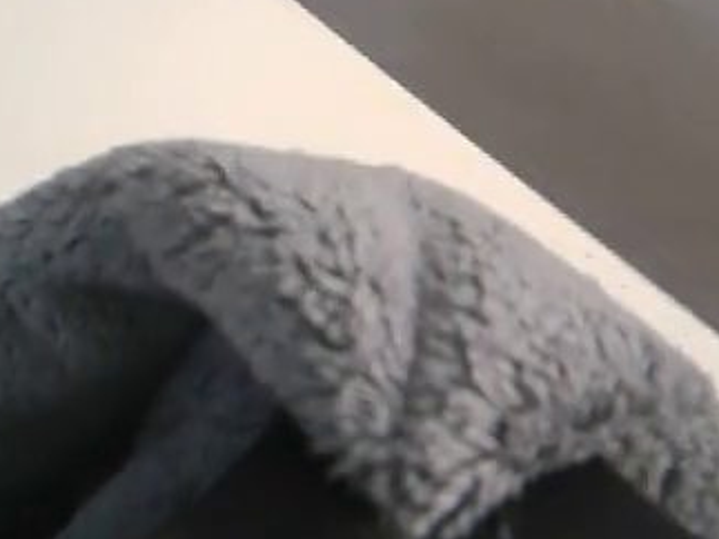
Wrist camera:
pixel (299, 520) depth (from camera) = 7.7 cm.
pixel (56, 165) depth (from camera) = 42.3 cm.
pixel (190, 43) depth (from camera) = 47.9 cm.
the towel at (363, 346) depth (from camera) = 8.6 cm.
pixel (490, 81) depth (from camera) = 101.6 cm.
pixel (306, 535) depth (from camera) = 7.5 cm.
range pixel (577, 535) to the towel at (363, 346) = 2.1 cm.
